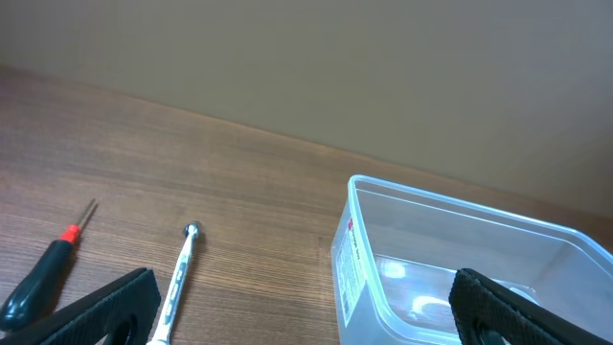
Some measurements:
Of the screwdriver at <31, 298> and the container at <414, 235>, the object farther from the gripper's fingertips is the container.
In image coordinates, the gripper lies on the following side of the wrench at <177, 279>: right.
